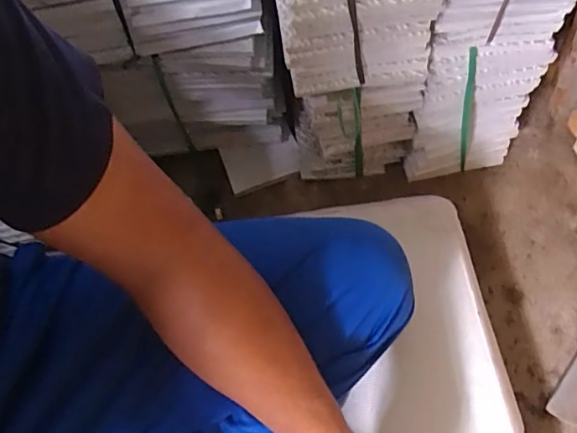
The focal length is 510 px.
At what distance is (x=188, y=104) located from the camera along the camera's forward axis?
726mm

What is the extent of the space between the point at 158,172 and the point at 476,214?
1.728ft

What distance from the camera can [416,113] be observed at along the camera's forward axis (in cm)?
67.2

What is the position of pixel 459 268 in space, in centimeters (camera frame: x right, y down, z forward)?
(21.5, 6.6, 61.8)

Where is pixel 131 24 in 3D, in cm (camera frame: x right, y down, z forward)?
(-16.9, -21.0, 59.6)

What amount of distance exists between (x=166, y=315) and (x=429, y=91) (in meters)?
0.422

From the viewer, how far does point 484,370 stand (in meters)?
0.579

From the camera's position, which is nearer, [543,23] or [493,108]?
[543,23]

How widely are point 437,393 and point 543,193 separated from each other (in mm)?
364

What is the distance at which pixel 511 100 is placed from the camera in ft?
2.222

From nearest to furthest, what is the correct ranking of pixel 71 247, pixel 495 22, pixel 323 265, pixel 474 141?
pixel 71 247
pixel 323 265
pixel 495 22
pixel 474 141

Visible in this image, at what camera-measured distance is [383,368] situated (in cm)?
61.5

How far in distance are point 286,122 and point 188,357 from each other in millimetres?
483

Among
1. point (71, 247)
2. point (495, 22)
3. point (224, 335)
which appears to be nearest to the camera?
point (71, 247)

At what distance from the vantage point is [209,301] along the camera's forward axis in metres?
0.405

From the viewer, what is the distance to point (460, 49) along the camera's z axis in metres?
0.577

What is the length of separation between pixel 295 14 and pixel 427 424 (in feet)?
1.537

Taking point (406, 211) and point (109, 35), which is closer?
point (109, 35)

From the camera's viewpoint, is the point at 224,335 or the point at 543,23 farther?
the point at 543,23

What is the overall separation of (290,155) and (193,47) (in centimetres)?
23.8

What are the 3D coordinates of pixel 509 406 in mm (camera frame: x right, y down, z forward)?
(259, 223, 563)

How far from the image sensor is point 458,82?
60.8 centimetres

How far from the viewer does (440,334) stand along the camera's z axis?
1.991ft
